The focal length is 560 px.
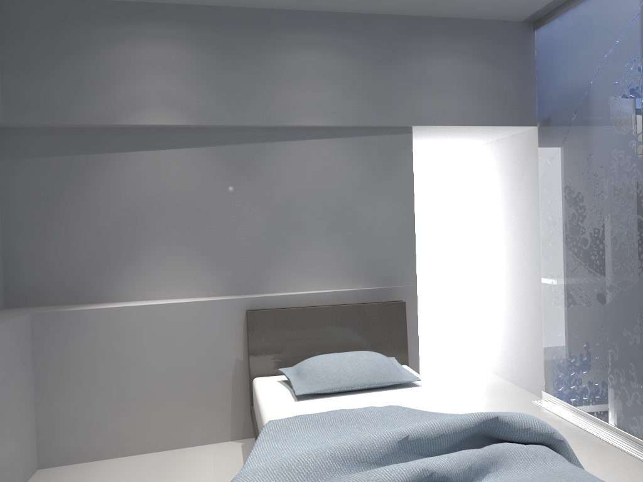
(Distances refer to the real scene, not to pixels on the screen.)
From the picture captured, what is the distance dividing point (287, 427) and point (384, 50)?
2.57 metres

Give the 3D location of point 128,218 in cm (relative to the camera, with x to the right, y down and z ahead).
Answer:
(-122, -14, 351)

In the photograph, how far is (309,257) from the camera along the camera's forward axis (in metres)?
3.73

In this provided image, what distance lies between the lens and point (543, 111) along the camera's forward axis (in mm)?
3922

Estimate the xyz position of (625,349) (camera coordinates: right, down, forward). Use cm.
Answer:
(176, 63, 322)

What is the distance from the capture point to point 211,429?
347 centimetres

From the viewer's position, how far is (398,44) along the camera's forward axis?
378cm

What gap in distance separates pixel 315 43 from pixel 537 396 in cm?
302

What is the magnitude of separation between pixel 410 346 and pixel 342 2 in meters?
2.32

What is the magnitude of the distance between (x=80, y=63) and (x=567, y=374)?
146 inches

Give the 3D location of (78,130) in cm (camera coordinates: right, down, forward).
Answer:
(-150, -69, 345)

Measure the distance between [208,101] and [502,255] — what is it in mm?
2661

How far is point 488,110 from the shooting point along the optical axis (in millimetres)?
3936

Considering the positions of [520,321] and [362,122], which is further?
[520,321]

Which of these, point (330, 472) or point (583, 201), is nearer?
point (330, 472)

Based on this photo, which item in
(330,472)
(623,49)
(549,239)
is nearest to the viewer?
(330,472)

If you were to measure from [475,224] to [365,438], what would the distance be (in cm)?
342

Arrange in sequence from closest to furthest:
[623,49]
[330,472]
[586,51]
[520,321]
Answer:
[330,472]
[623,49]
[586,51]
[520,321]

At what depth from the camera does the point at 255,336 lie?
3.45 meters

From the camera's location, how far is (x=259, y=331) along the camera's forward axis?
3.45 metres

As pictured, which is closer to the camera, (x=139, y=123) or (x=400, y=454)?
(x=400, y=454)

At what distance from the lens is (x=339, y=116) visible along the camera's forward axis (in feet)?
12.2

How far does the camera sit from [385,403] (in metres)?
2.83
